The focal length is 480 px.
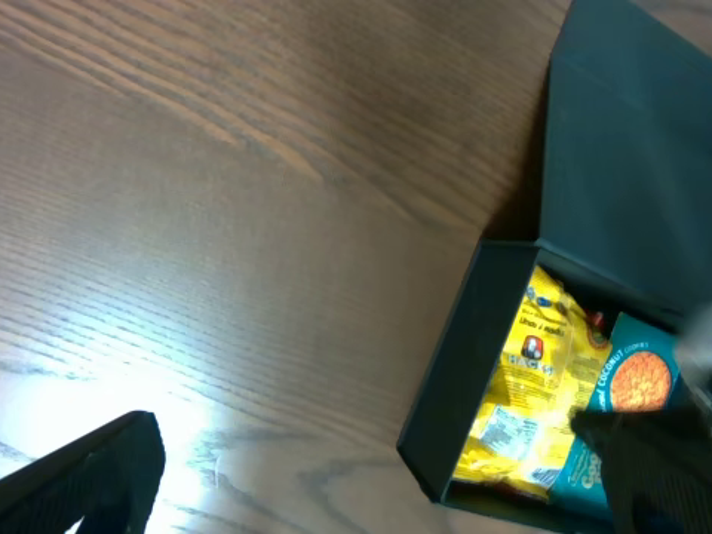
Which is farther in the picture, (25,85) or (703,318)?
(25,85)

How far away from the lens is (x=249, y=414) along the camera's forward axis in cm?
35.7

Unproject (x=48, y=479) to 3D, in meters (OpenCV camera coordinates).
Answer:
(-0.043, 0.030, 0.068)

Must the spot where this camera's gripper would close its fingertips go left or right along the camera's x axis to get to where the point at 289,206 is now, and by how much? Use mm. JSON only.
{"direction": "left", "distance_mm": 51}

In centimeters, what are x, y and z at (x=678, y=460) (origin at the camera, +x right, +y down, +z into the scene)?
(4.9, 2.9, 7.0)

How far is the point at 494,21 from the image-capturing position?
0.374m

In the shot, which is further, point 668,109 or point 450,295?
point 668,109

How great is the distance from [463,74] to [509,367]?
22.5cm

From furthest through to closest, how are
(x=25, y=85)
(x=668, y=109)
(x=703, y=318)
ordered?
1. (x=668, y=109)
2. (x=25, y=85)
3. (x=703, y=318)

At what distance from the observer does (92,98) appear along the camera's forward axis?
1.040 feet

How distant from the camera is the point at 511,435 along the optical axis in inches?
13.19

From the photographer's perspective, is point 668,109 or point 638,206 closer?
point 638,206

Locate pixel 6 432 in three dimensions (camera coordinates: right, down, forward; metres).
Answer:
(-0.228, 0.108, 0.323)

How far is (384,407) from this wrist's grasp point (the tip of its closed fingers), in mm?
296

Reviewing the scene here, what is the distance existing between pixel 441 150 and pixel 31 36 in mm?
281

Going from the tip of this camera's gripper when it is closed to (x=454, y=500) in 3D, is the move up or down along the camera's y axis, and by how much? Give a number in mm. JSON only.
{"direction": "down", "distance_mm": 125}

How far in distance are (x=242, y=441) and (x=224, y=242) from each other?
5.77 inches

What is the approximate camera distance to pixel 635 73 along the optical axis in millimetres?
406

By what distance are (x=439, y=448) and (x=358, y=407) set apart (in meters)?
0.077

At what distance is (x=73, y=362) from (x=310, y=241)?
0.178 metres

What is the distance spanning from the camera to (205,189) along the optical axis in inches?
13.26

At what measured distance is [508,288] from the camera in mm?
322

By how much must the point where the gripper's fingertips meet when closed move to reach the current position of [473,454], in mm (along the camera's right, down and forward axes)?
(79, 98, 238)

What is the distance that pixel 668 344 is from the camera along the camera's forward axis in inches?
14.79

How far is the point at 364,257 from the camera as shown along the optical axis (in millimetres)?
366

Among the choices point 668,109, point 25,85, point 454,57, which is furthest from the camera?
point 668,109

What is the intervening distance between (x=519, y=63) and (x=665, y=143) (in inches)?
6.20
